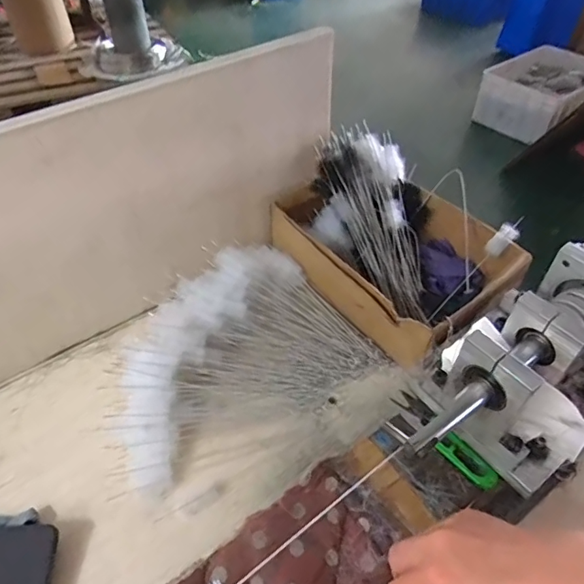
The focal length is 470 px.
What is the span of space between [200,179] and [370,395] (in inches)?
12.52

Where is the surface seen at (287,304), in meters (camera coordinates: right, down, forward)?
(-0.006, 0.016, 0.587)

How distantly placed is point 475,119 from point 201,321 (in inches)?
101.57

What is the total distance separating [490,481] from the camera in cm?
42.0

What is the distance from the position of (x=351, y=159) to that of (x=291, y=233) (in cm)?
12.9

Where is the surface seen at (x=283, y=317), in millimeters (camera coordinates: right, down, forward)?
(-11, 31, 578)

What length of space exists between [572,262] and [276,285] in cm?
32.7

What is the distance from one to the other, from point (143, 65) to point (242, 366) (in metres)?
2.565

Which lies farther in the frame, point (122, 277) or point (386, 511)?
point (122, 277)

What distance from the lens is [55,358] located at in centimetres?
56.8

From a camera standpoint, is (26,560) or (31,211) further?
(31,211)

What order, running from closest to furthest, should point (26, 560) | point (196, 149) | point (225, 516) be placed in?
point (26, 560) → point (225, 516) → point (196, 149)

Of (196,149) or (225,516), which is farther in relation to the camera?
(196,149)

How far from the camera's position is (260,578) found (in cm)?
35.6

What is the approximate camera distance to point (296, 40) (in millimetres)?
516

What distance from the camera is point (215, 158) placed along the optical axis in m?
0.554

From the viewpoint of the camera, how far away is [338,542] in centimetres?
37.5

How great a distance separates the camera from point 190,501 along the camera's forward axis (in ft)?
1.497

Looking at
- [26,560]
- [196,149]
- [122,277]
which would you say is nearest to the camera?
[26,560]

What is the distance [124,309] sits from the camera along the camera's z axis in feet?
1.985

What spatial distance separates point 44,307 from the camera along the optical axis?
54.7 centimetres

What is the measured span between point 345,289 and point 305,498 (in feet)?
0.829

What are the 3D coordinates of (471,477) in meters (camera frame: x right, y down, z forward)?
(0.161, 0.167, 0.427)
